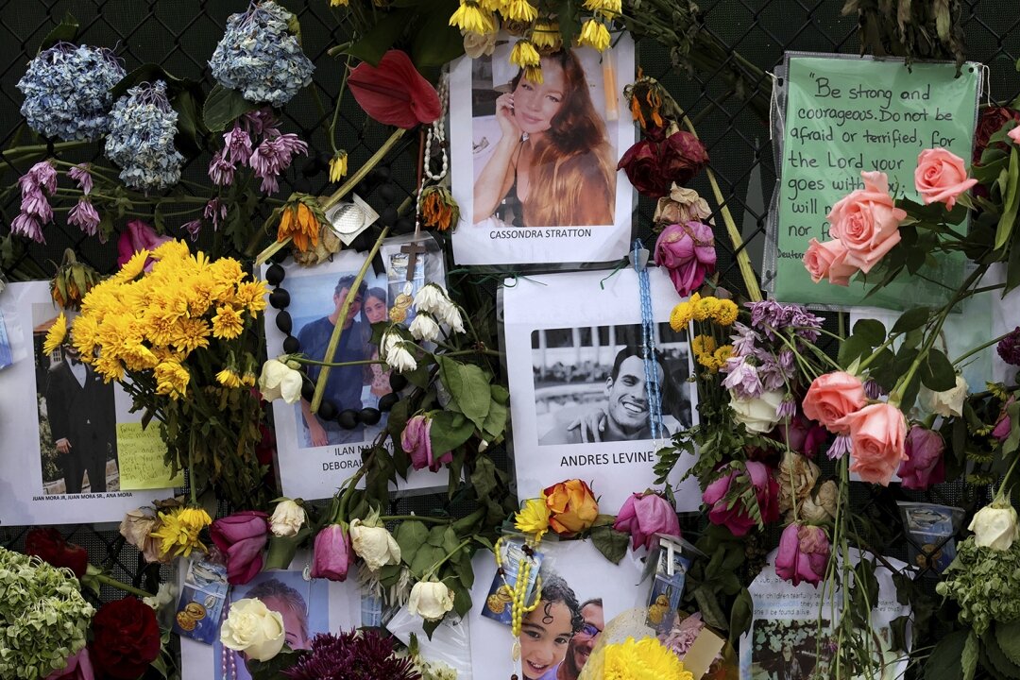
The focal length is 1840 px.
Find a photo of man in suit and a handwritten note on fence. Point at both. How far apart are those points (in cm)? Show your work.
Photo of man in suit: at (80, 421), depth ≈ 223.6 cm
Handwritten note on fence: at (858, 142), depth ≈ 209.2 cm
Gap in the image plane ≈ 98.2 cm
Depth gap = 223.6 - 209.2 = 14.4 cm
Straight-line distance = sqrt(gap in the image plane^2 + depth gap^2) = sqrt(98.2^2 + 14.4^2) = 99.3 cm
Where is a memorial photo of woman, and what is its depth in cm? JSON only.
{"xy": [548, 154], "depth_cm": 214.9}
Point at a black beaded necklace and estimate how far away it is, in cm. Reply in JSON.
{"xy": [307, 385], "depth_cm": 216.4}
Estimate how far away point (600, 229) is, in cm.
214.3
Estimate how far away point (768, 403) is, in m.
2.027
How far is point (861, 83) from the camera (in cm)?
208.5
